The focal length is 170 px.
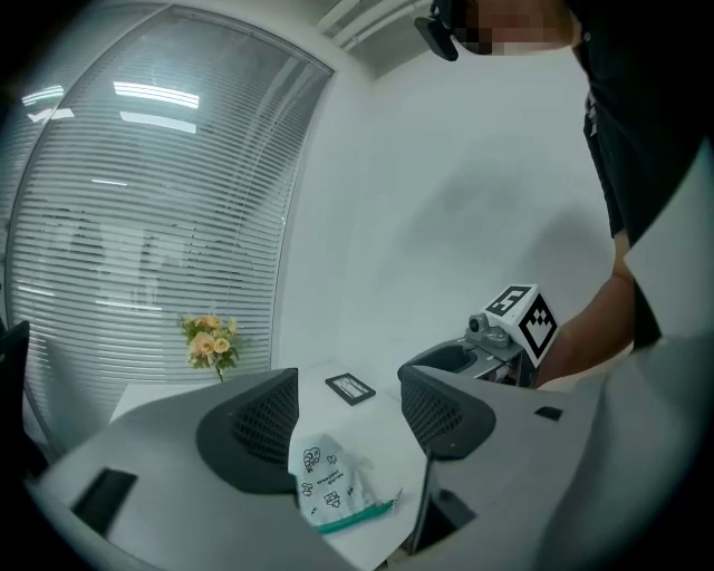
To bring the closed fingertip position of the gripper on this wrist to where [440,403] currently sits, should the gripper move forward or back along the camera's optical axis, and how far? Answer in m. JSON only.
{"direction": "back", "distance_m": 0.052}

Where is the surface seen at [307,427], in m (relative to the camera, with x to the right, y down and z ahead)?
(-0.127, 0.365, 0.348)

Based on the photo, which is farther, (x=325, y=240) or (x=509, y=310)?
(x=325, y=240)

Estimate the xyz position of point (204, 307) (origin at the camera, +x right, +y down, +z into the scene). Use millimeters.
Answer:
(-475, 66, 418)

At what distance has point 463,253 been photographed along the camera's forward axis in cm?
43.0

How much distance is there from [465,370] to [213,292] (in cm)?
63.8

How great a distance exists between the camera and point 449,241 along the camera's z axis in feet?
1.511

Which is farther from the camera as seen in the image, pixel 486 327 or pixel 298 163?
pixel 298 163

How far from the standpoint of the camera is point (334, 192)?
68.5 cm

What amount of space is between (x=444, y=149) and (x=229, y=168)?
29.70 inches

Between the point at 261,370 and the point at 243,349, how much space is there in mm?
117

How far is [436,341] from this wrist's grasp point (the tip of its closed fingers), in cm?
43.6

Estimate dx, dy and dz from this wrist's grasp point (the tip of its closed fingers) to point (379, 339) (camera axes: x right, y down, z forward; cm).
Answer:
(7.9, 14.5, 49.5)

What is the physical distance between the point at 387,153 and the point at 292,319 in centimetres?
83.7

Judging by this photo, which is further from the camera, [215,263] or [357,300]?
[357,300]

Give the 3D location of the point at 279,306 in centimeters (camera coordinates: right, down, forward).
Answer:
(-28.3, 7.3, 58.3)

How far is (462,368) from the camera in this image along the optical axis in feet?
0.507

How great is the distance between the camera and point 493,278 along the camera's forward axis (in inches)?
14.57

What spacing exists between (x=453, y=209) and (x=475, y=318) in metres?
0.411

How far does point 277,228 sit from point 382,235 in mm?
396

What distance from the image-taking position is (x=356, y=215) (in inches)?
29.46

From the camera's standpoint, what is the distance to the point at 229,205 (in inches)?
17.33

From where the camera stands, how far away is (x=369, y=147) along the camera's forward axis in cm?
72.7

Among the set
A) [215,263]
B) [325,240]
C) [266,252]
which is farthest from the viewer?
[325,240]

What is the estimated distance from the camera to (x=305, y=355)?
2.162 ft

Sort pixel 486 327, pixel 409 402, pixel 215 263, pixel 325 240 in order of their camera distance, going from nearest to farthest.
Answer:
pixel 409 402 < pixel 486 327 < pixel 215 263 < pixel 325 240

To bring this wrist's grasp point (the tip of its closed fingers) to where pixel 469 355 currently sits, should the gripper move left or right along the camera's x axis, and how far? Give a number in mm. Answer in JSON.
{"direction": "right", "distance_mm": 131}
